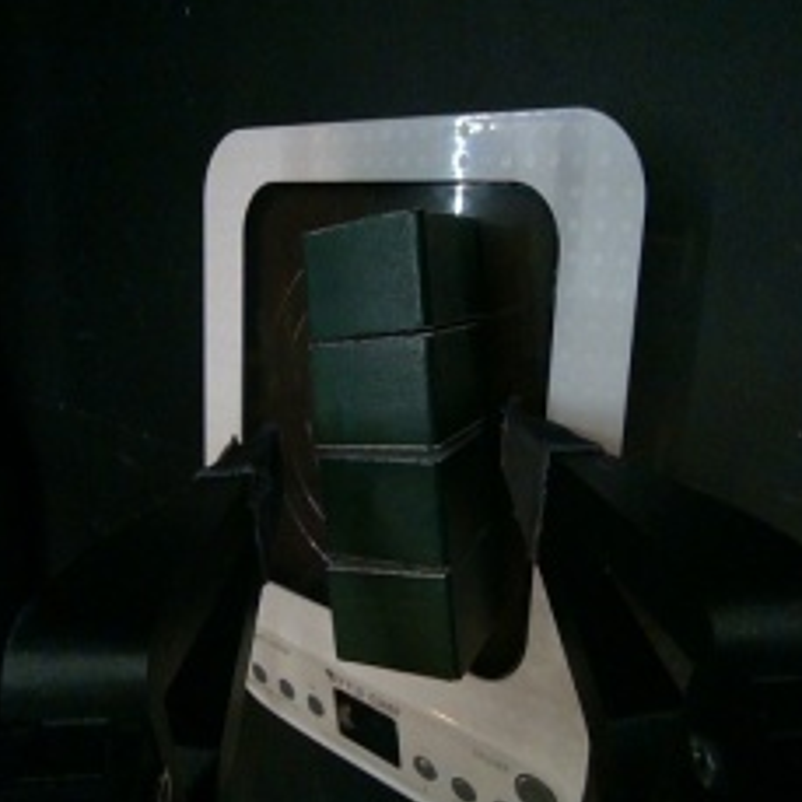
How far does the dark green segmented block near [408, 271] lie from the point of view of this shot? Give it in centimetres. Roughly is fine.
14
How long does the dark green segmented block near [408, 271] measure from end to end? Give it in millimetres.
48
